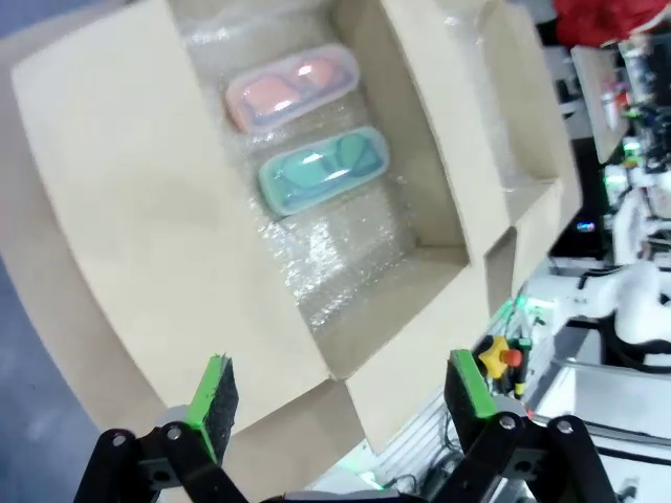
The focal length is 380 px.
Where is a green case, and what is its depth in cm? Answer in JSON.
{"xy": [324, 170], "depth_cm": 38.7}
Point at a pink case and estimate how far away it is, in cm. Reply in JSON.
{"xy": [294, 86], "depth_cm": 38.3}
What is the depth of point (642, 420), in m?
2.128
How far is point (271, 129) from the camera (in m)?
0.389
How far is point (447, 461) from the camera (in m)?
0.805
